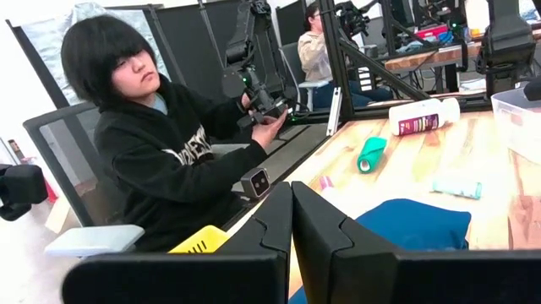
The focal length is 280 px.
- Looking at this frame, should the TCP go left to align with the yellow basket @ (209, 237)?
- yes
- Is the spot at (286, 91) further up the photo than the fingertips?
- yes
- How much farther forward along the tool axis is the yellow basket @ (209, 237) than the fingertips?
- 20.5 centimeters
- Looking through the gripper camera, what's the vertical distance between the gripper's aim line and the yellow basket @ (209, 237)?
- down by 18.1 centimeters
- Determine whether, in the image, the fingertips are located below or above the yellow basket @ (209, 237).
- above
